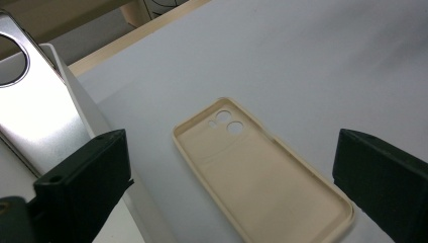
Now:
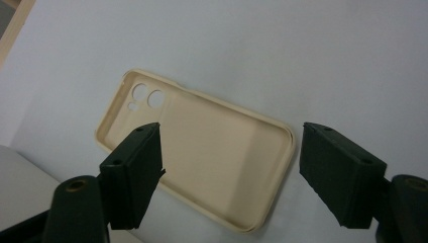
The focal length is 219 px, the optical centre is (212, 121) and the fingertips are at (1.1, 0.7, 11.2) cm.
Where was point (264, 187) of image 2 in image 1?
out of view
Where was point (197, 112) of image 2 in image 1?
[267, 154]
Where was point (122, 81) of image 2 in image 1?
[214, 102]
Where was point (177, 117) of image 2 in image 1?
[247, 150]
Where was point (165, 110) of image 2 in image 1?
[239, 140]
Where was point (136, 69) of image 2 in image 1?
[231, 99]
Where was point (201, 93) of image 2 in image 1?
[279, 141]
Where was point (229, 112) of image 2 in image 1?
[297, 166]
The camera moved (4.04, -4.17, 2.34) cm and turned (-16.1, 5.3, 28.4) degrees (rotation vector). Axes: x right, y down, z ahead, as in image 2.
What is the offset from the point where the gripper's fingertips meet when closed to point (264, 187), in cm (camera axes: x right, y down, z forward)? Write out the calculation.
Same point in image 1: out of view, so can't triangulate
Depth by eye ≈ 15.1 cm
Right of the camera = (x - centre x) · depth / focal length = (264 - 212) · 15.1 / 219 = 3.6 cm
Down from the camera = (y - centre y) · depth / focal length = (187 - 121) · 15.1 / 219 = 4.6 cm
Offset = (right, down, depth) - fingertips = (3.6, 4.6, 15.1) - (1.1, 0.7, 11.2) = (2.5, 3.9, 3.9) cm
Between the fingers? no
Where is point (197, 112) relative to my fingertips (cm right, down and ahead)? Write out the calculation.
Same point in image 1: (267, 154)
Lens distortion: small
Corrected for the turn = (267, 154) rotated by (16.1, -5.3, -28.4) degrees = (241, 69)
Disparity in x = 241 - 197 = 44 px
Pixels from centre = 241 - 212 = 29 px
Depth = (focal length · move right - pixels from centre · move ahead) / disparity = (219 · 4.04 - 29 · 2.34) / 44 = (884.76 - 67.86) / 44 = 816.9 / 44 = 18.6 cm
Right of the camera = (x - centre x) · depth / focal length = (197 - 212) · 18.6 / 219 = -1.3 cm
Down from the camera = (y - centre y) · depth / focal length = (112 - 121) · 18.6 / 219 = -0.8 cm
Offset = (right, down, depth) - fingertips = (-1.3, -0.8, 18.6) - (1.1, 0.7, 11.2) = (-2.4, -1.5, 7.4) cm
Between the fingers? no
